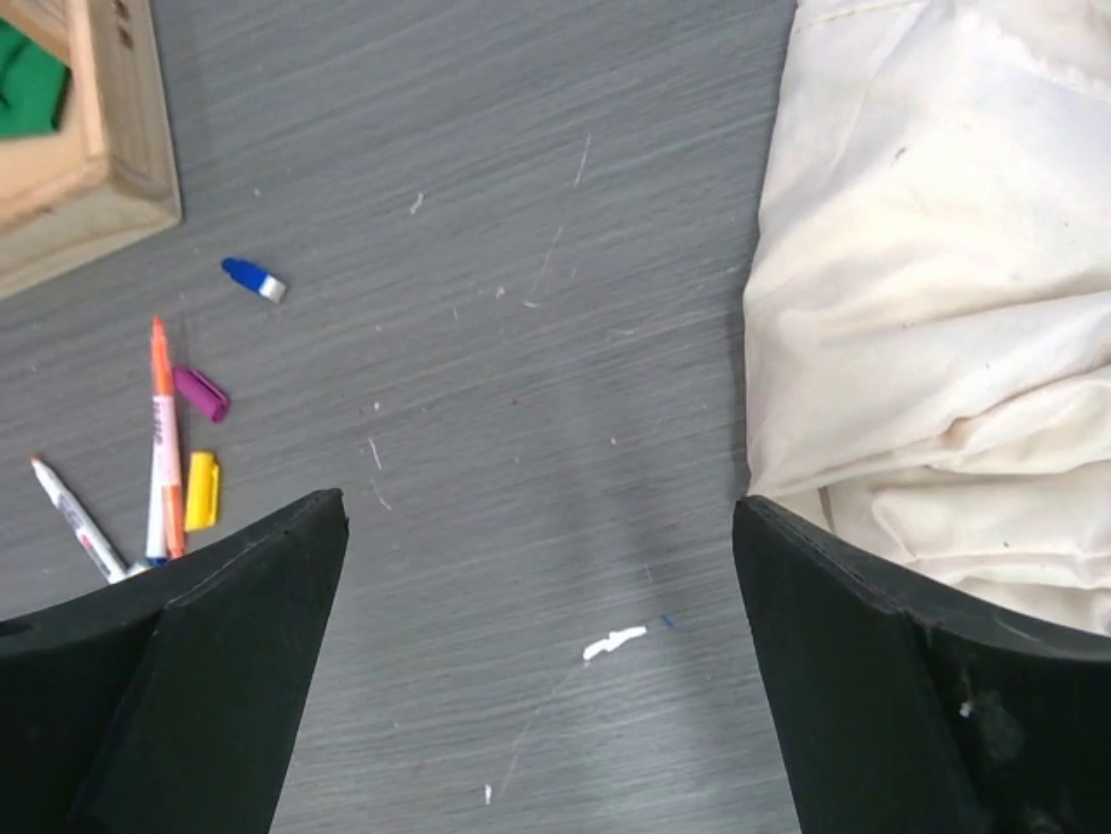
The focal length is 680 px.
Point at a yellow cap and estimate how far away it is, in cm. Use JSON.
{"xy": [202, 504], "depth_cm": 36.0}
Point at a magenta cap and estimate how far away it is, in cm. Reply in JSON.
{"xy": [195, 386], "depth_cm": 37.1}
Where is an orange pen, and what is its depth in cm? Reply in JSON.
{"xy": [167, 452], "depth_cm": 36.6}
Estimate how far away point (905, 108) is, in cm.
27.7
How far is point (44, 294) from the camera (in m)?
0.42
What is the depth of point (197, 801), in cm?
8.9
